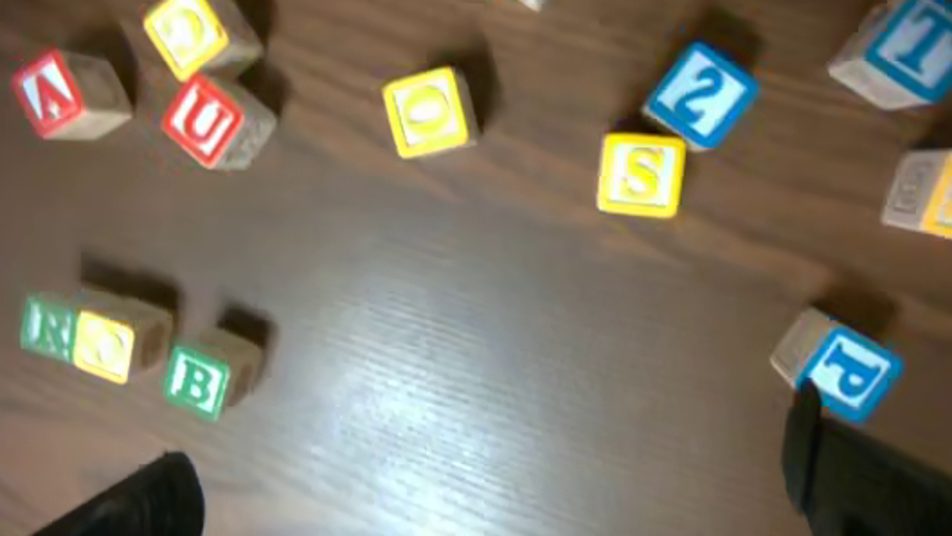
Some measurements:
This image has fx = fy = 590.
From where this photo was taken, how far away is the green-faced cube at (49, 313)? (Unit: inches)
11.0
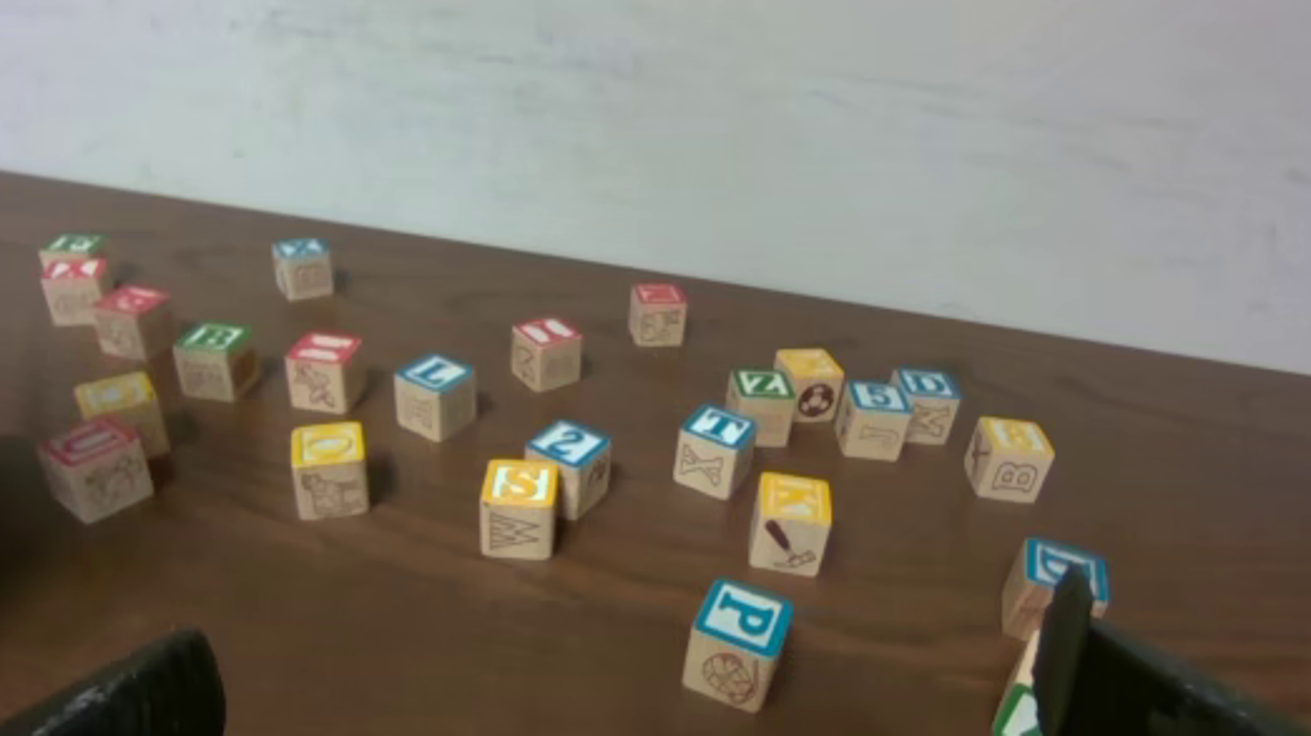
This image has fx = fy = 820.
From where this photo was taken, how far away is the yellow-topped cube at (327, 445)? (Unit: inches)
13.9
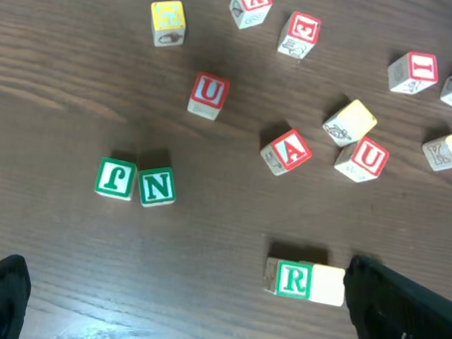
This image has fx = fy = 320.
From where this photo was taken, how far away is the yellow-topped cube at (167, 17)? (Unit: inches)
12.1
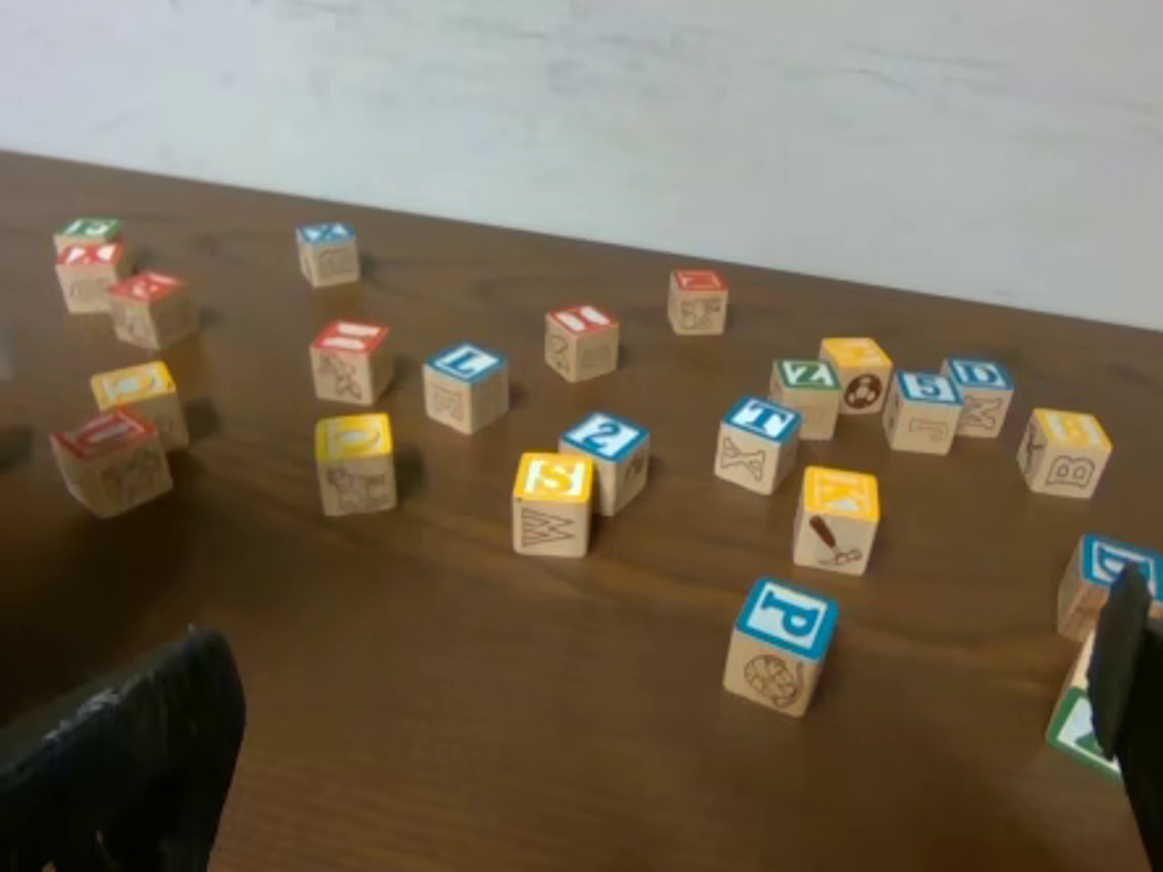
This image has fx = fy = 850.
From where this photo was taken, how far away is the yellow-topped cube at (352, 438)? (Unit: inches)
13.9
